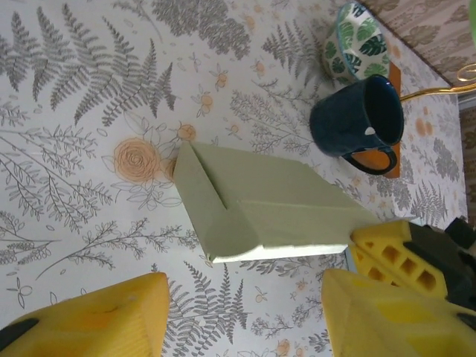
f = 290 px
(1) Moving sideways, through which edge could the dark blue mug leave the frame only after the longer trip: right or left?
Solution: Left
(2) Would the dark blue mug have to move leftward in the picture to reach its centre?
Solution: Yes
